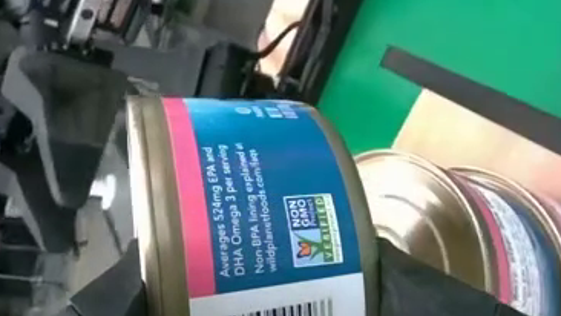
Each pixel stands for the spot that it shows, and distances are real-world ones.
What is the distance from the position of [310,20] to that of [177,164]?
50.4 centimetres

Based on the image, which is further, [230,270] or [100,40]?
[100,40]

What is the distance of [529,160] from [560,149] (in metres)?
0.046

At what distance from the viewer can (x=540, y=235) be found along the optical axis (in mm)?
172

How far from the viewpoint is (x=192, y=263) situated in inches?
3.17

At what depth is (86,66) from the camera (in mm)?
242

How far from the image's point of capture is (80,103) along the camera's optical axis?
242 mm

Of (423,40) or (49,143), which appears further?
(423,40)

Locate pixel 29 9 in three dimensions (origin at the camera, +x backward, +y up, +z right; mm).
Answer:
(-221, 69, -117)

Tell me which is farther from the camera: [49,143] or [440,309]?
[49,143]

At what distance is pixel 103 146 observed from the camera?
23.6 cm

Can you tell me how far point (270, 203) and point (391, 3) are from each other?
1.571 ft

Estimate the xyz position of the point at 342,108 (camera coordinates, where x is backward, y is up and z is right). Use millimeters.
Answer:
(-553, 53, 64)

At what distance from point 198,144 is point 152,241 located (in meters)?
0.020

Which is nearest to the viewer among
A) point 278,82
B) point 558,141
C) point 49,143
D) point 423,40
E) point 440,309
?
point 440,309

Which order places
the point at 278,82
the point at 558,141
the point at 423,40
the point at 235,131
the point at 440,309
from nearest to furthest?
the point at 440,309 < the point at 235,131 < the point at 558,141 < the point at 423,40 < the point at 278,82

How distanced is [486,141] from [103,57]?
19.2 centimetres

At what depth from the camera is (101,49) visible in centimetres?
25.4

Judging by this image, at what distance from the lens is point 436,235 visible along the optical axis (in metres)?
0.150

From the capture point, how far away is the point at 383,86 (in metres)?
0.510

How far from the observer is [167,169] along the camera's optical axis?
0.086 meters

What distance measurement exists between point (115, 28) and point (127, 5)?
0.049 ft

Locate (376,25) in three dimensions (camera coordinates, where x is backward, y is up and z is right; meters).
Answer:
(-0.537, 0.137, 0.096)
